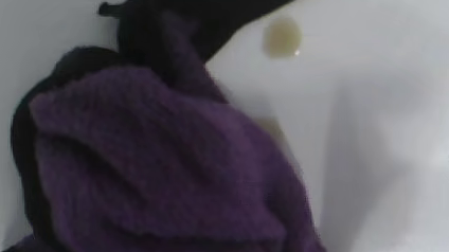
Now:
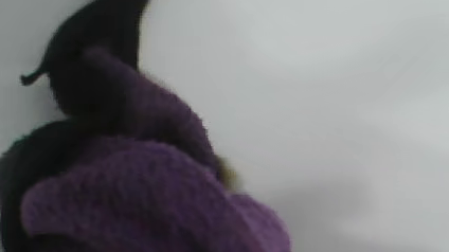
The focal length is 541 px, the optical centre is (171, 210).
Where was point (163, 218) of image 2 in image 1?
moved
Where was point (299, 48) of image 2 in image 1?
out of view
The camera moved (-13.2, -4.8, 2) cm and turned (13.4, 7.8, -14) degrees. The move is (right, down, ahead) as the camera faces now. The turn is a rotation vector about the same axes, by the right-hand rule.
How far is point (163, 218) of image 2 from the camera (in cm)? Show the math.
In image 1: it moved, so can't triangulate
Depth by eye ≈ 10.4 cm
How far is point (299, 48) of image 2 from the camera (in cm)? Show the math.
In image 1: out of view, so can't triangulate
Depth by eye ≈ 14.9 cm
